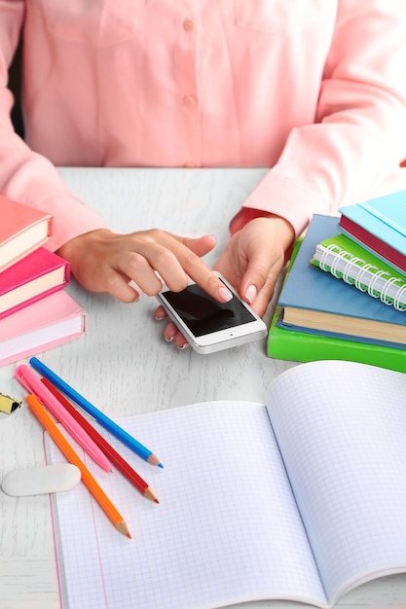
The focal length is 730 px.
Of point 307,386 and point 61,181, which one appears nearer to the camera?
point 307,386

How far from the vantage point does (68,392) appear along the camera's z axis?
28.0 inches

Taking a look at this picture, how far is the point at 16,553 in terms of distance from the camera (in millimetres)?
578

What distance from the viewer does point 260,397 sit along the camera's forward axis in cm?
73

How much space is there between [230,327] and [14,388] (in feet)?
0.75

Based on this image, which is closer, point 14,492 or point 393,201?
point 14,492

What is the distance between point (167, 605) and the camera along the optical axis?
531mm

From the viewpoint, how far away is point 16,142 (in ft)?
3.54

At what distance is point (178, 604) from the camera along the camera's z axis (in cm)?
53

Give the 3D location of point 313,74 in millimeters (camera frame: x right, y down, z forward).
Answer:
(177, -367, 1159)

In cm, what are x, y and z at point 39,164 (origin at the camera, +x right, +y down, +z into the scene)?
(-23, -20, 103)

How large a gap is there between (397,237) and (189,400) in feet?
0.91

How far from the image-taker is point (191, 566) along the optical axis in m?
0.56

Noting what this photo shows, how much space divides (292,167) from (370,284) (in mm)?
336

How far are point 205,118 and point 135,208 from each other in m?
0.24

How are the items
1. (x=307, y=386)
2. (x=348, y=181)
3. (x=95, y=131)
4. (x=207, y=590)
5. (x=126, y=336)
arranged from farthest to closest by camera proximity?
(x=95, y=131), (x=348, y=181), (x=126, y=336), (x=307, y=386), (x=207, y=590)

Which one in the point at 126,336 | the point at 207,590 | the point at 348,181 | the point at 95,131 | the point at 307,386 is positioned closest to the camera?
the point at 207,590

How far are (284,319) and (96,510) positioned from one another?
292 millimetres

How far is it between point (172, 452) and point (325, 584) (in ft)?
0.57

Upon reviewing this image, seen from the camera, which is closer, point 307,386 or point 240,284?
point 307,386

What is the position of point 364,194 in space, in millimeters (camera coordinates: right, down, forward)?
(234, -160, 1054)

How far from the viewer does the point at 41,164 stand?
3.40ft

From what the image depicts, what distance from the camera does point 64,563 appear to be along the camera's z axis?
0.57 m
